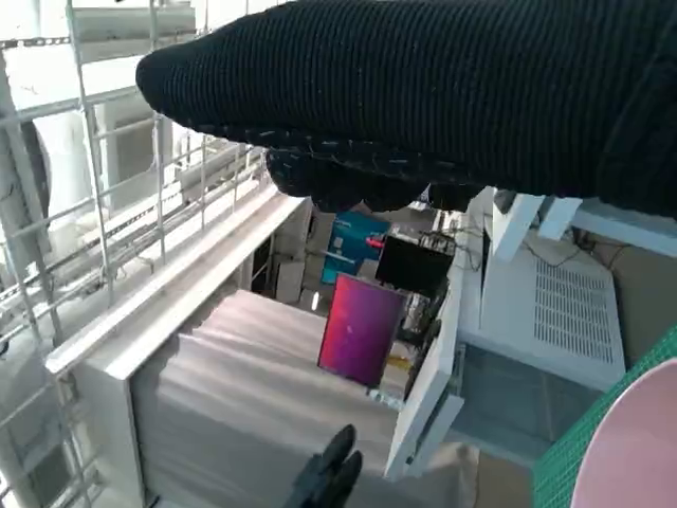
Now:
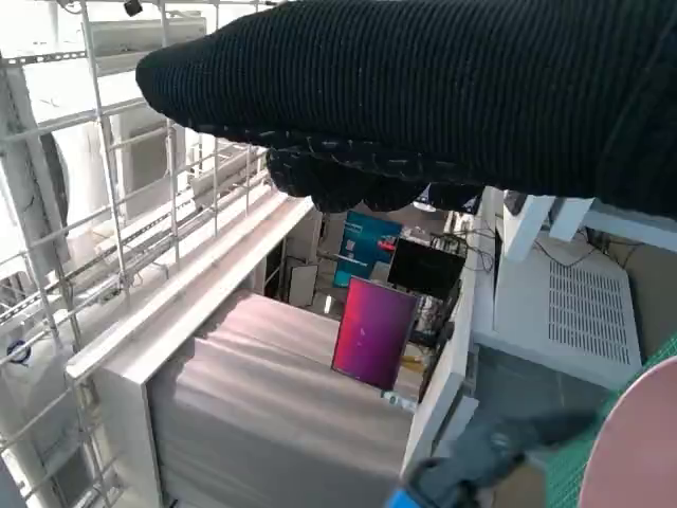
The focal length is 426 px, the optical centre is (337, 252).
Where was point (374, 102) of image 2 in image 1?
moved
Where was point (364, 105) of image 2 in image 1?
moved
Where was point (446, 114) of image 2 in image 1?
on the gripper
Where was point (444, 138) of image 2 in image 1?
on the gripper
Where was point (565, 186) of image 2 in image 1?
on the gripper
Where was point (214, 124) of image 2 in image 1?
on the gripper
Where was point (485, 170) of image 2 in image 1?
on the gripper
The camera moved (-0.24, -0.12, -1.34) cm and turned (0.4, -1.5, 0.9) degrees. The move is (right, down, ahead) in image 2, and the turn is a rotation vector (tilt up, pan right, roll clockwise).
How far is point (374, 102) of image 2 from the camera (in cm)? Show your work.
In image 1: it moved, so can't triangulate
Estimated depth ≈ 7.7 cm
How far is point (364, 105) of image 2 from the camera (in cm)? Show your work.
In image 1: it moved, so can't triangulate
Estimated depth ≈ 7.8 cm
